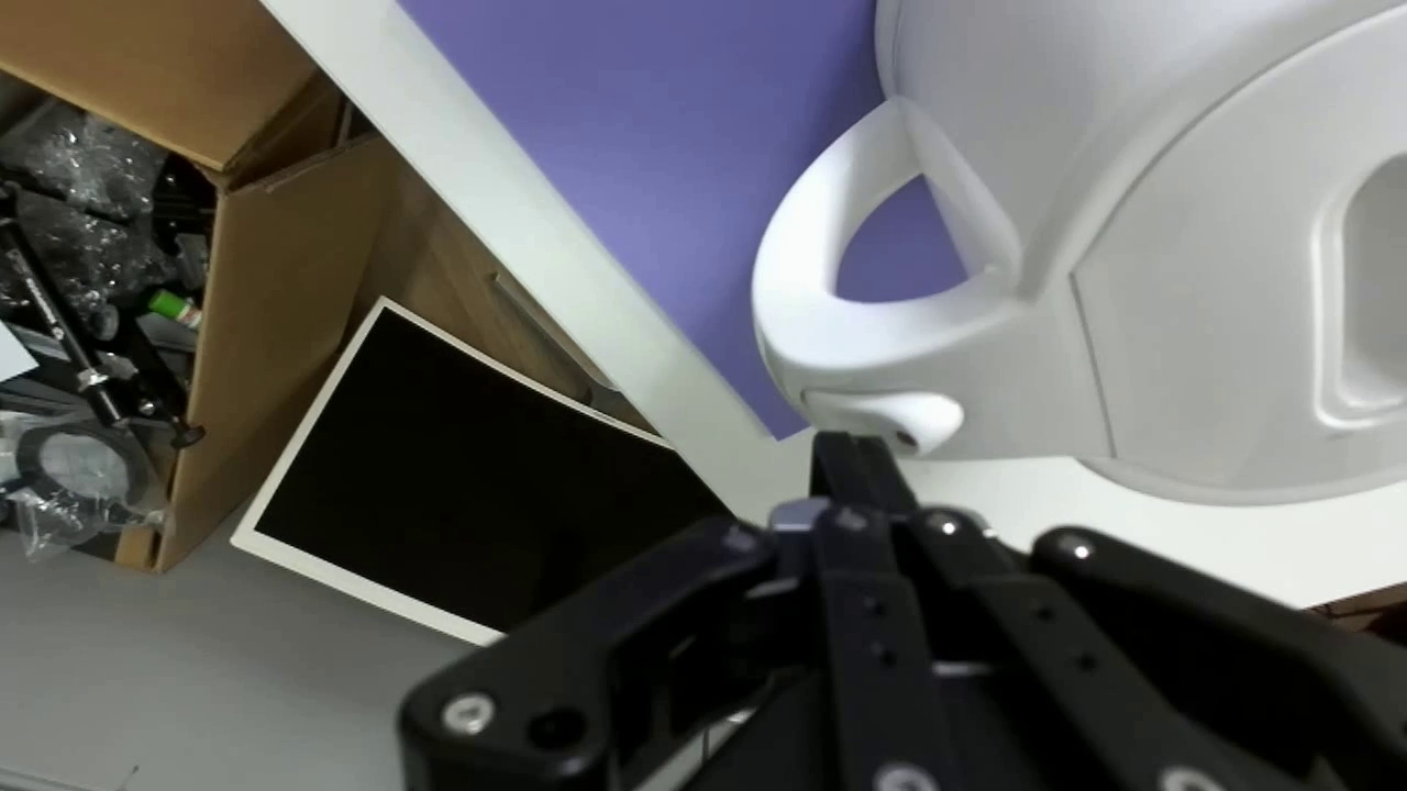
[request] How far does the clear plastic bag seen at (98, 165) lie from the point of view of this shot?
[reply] The camera is 69.7 cm from the clear plastic bag seen at (98, 165).
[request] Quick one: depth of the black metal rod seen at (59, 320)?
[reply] About 69.6 cm.
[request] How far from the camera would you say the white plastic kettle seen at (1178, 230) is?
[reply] The camera is 13.5 cm from the white plastic kettle seen at (1178, 230).
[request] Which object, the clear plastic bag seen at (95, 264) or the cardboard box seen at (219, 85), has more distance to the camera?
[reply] The farther one is the clear plastic bag.
